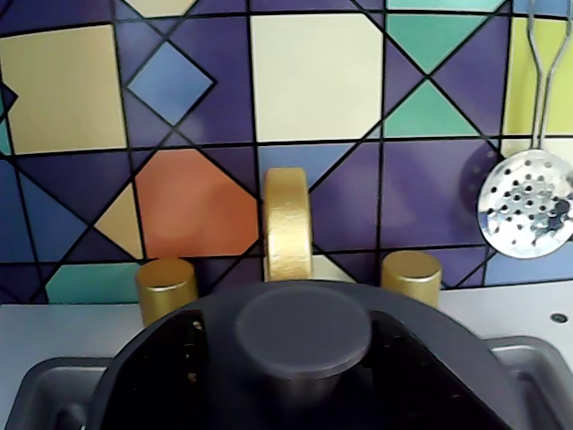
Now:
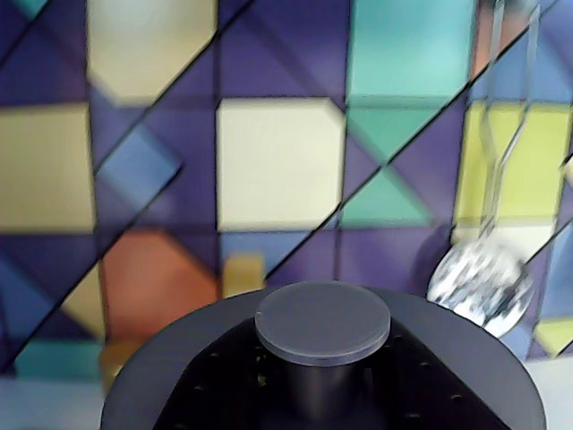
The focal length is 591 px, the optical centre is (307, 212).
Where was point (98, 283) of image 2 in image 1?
[133, 202]
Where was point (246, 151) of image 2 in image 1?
[283, 63]
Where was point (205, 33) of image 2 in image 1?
out of view
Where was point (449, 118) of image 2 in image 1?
[497, 26]
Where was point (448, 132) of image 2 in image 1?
[495, 41]
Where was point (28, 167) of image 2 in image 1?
[55, 86]
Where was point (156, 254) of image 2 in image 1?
[190, 174]
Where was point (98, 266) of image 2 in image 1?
[131, 186]
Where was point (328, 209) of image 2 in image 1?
[369, 123]
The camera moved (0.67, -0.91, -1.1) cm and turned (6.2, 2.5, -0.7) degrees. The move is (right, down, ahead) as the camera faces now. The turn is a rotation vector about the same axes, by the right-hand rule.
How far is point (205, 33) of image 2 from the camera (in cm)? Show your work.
In image 1: out of view, so can't triangulate
Depth by eye ≈ 24.7 cm
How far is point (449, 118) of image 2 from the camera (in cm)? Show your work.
In image 1: (497, 26)
Lens distortion: too large to triangulate
Depth by eye ≈ 27.7 cm
